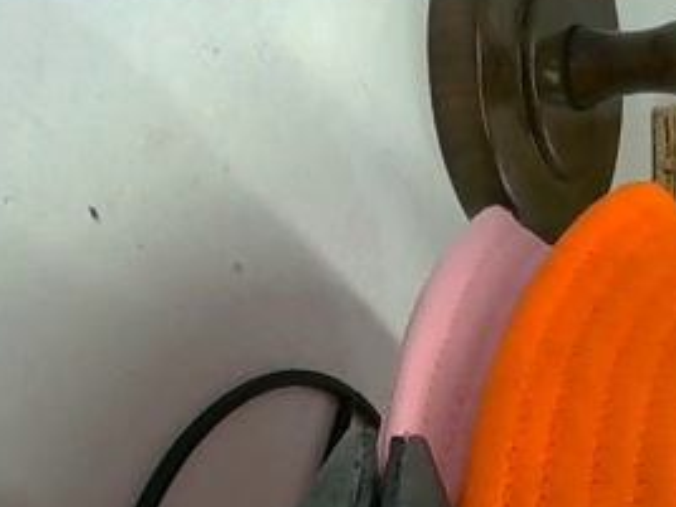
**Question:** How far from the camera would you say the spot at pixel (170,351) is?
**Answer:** 0.255 m.

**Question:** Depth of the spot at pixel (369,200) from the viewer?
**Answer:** 0.332 m.

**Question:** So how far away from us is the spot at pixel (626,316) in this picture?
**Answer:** 0.181 m.

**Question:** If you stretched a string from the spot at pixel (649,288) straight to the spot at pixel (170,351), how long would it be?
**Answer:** 0.124 m.

